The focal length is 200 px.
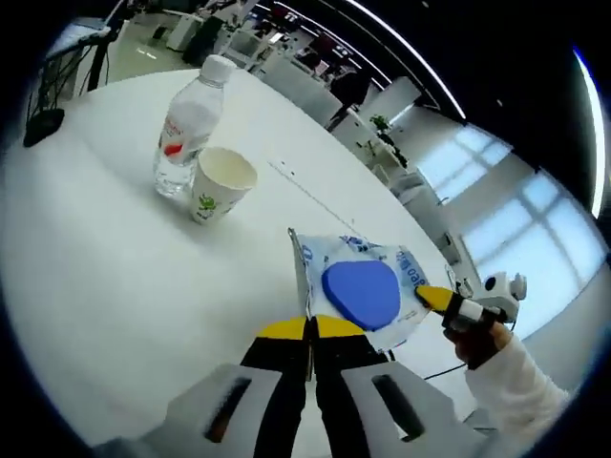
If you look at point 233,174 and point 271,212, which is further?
point 271,212

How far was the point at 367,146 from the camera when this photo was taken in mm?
4434

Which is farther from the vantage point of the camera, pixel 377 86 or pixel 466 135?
pixel 377 86

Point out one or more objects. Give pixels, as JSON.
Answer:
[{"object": "wipes pack", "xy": [361, 294]}]

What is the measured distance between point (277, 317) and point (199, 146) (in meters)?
0.218

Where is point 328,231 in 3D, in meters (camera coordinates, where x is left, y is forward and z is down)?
(-0.036, 0.417, 0.010)

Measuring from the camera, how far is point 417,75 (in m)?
3.489

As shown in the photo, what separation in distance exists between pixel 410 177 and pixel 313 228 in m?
2.440

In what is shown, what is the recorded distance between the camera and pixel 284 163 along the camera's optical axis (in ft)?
1.487

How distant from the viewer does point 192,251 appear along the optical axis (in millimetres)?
204

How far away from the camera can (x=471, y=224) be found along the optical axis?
2156 mm

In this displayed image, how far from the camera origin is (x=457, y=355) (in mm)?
183

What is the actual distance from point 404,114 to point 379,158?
360.1 centimetres

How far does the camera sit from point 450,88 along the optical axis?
2.557 meters

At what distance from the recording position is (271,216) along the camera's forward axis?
0.328 metres

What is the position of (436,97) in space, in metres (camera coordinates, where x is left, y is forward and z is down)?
(-3.203, 3.620, -3.294)

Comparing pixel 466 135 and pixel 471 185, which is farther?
pixel 466 135

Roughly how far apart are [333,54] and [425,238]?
2987 millimetres
